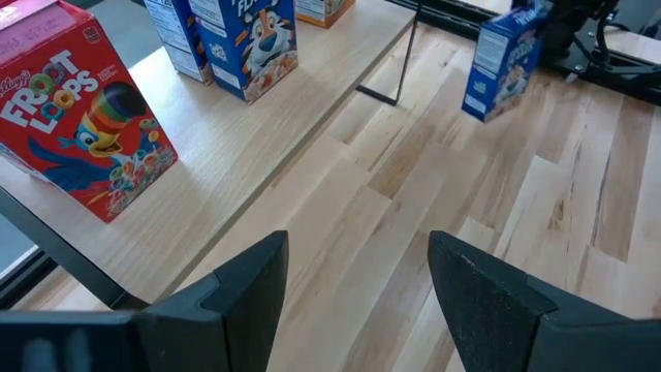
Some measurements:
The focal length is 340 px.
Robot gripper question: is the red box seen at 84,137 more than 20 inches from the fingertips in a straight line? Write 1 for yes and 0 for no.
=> 0
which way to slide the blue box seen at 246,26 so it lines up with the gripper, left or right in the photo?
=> right
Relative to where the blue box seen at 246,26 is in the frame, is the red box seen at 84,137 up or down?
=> down
